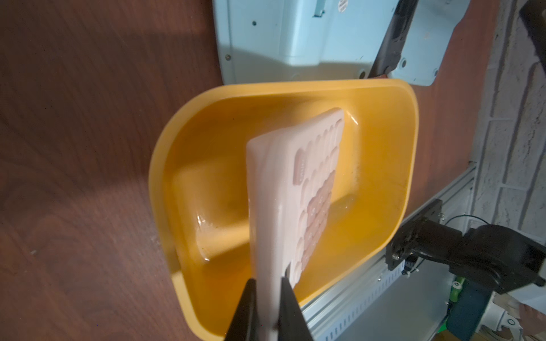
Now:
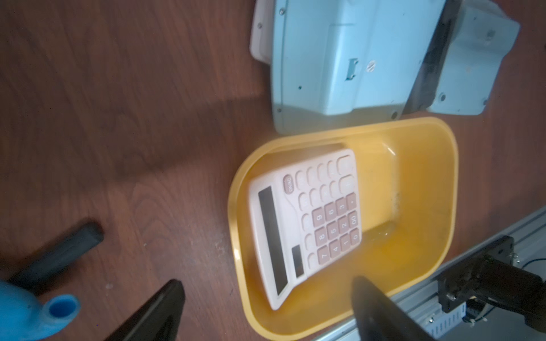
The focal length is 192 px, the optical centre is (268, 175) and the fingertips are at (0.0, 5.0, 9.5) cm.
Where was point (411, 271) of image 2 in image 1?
[368, 244]
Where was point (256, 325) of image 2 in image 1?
[203, 333]
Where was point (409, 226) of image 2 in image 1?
[368, 199]
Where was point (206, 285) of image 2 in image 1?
[143, 289]
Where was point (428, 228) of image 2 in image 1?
[385, 200]
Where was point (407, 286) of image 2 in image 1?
[366, 258]
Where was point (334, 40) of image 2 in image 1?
out of view
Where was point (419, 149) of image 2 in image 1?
[382, 118]
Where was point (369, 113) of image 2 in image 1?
[337, 69]
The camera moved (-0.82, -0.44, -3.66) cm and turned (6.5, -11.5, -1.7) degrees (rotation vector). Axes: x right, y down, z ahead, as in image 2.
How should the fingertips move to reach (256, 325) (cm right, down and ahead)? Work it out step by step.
In image 1: (203, 333)
Lens distortion: small
Corrected for the turn = (203, 333) rotated by (-6.5, 11.5, 1.7) degrees = (234, 362)
Disparity in y = 362 - 325 = 37 px
Pixels from centre = 362 - 175 = 187 px
Depth = (focal length * move down - pixels from centre * move ahead) / disparity = (192 * (-0.44) - 187 * (-3.66)) / 37 = (-84.48 - (-684.42)) / 37 = 599.94 / 37 = 16.2 cm
Right of the camera: about -1.0 cm
Down from the camera: about 11.9 cm
Offset = (right, down, depth) - fingertips = (-1.0, 11.9, 16.2) - (0.0, 5.0, 9.5) = (-1.0, 6.9, 6.7) cm
Between the fingers? no
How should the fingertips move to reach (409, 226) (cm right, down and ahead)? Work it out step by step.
In image 1: (368, 199)
Lens distortion: small
Corrected for the turn = (368, 199) rotated by (-6.5, 11.5, 1.7) degrees = (426, 231)
Disparity in x = 426 - 409 = 17 px
Pixels from centre = 426 - 268 = 158 px
Depth = (focal length * move right - pixels from centre * move ahead) / disparity = (192 * (-0.82) - 158 * (-3.66)) / 17 = (-157.44 - (-578.28)) / 17 = 420.84 / 17 = 24.8 cm
Right of the camera: about 18.3 cm
Down from the camera: about 6.1 cm
Offset = (right, down, depth) - fingertips = (18.3, 6.1, 24.8) - (0.0, 5.0, 9.5) = (18.3, 1.1, 15.3) cm
Between the fingers? no
